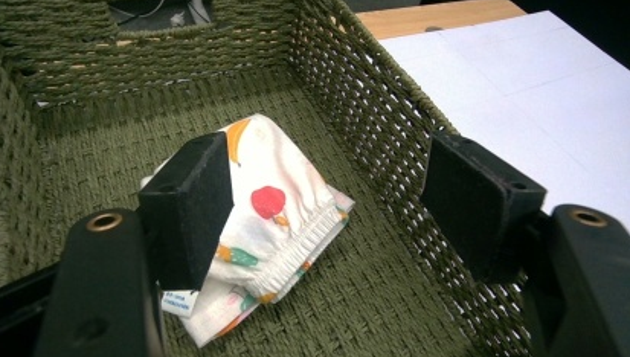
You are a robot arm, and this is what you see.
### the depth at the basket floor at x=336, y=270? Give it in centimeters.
25.9 centimeters

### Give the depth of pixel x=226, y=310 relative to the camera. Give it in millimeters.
214 millimeters

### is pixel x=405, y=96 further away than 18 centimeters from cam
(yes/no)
Yes

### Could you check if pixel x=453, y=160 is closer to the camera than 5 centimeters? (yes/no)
No

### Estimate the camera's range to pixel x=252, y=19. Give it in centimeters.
31.8 centimeters

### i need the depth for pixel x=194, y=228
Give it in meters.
0.080 meters

